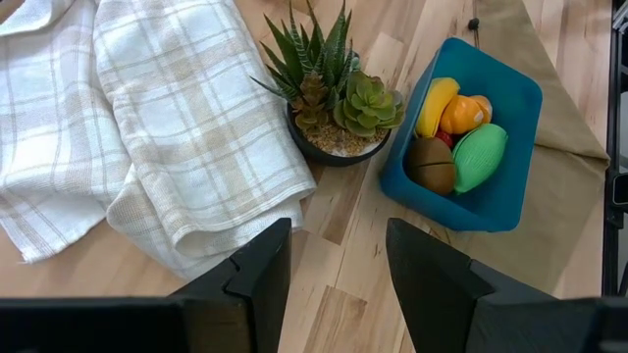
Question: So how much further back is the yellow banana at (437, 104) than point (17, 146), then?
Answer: 3.4 inches

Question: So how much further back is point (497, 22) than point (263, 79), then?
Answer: 5.7 inches

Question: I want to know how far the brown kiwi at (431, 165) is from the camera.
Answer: 12.4 inches

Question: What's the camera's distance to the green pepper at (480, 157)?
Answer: 13.4 inches

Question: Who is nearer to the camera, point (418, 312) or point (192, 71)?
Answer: point (418, 312)

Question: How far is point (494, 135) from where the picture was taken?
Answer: 13.6 inches

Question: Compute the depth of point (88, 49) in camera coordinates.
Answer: 11.7 inches

